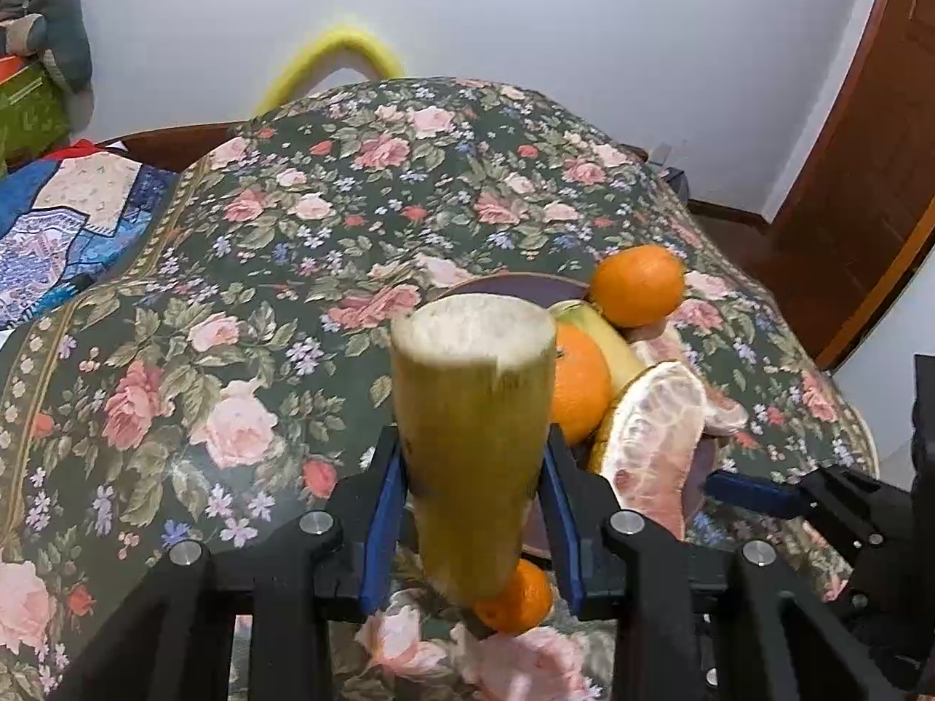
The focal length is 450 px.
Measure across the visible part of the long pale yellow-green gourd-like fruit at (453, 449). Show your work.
Real size ≈ 3.2 cm
Edges: (403, 449), (543, 449)
Size in pixels = 543 - 403 = 140 px
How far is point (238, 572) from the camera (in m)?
0.06
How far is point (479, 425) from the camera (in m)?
0.09
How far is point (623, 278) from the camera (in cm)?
25.8
